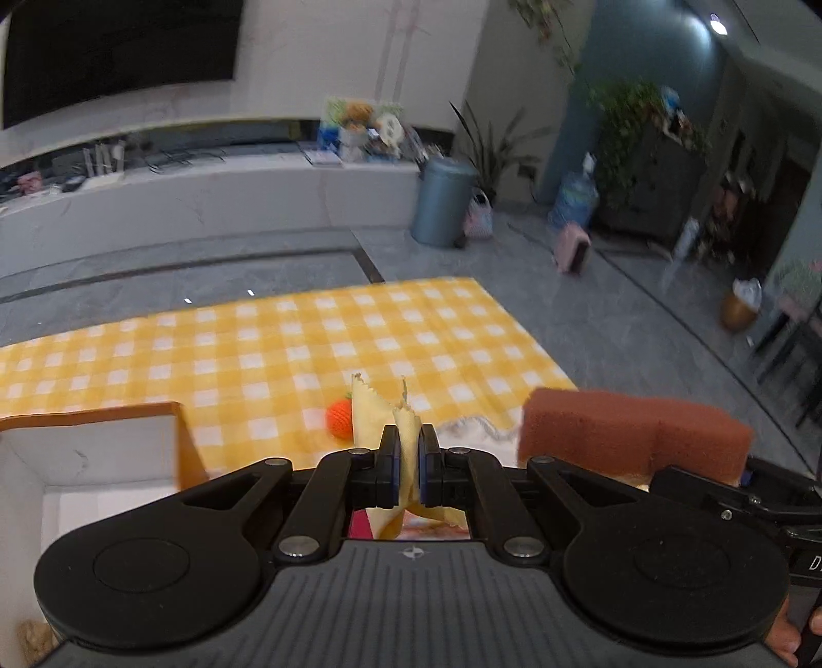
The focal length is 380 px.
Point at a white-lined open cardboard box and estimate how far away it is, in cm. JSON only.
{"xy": [103, 463], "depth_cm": 25.1}
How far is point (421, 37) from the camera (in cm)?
139.8
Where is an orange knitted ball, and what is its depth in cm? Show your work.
Location: (340, 419)
Edge pixels: (338, 400), (339, 439)
Span in the image = √((339 − 338)² + (439 − 400)²) = 39 px
Real span ≈ 4.0 cm
Depth = focal length × real span ÷ span in the image = 380 × 4.0 ÷ 39 = 39.0 cm
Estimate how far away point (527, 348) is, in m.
0.574
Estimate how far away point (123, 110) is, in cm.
105.1
